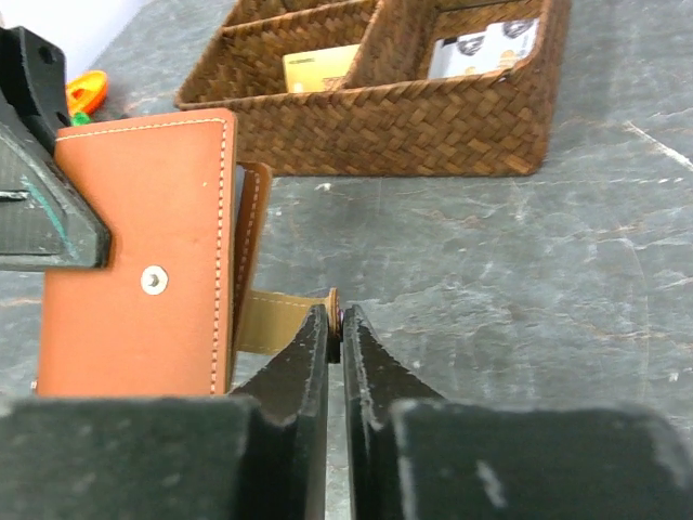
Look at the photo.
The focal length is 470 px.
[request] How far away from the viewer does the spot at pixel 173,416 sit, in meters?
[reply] 0.034 m.
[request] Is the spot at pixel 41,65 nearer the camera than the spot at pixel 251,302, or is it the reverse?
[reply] The spot at pixel 251,302.
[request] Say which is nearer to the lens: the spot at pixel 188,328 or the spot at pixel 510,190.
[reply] The spot at pixel 188,328.
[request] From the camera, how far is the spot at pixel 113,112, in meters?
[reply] 0.555 m.
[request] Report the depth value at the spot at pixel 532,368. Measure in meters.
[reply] 0.232 m.
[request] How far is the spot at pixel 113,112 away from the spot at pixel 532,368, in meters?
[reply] 0.543 m.
